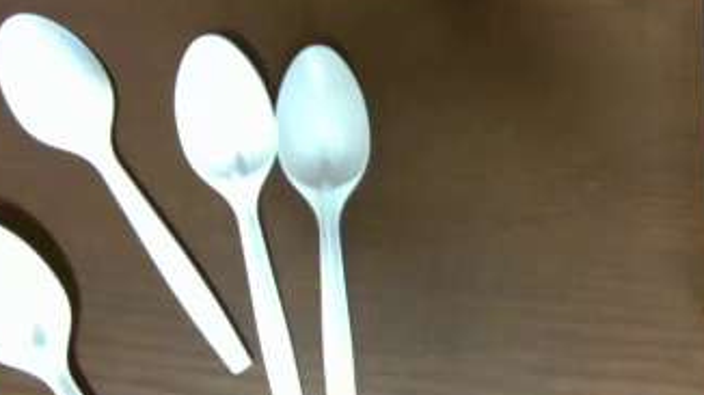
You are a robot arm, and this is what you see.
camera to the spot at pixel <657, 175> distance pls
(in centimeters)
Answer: 29.7 centimeters
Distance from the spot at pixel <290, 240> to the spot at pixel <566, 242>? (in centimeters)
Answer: 11.7 centimeters
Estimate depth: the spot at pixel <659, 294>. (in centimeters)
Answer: 29.0 centimeters
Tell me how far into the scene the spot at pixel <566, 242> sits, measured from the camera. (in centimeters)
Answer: 29.5 centimeters
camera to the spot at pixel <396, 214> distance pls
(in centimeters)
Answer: 30.0 centimeters
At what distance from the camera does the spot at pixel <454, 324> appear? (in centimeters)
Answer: 29.3 centimeters
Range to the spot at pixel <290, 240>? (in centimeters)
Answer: 30.0 centimeters
